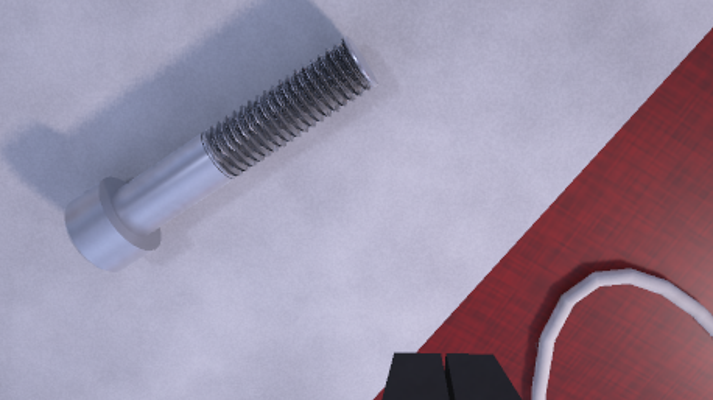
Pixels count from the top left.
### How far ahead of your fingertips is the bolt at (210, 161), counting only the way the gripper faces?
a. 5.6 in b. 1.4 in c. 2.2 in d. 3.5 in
d

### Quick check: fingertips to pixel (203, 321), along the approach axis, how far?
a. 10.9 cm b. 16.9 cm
a

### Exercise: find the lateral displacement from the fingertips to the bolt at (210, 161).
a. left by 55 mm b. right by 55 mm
a

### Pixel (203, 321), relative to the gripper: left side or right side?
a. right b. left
b

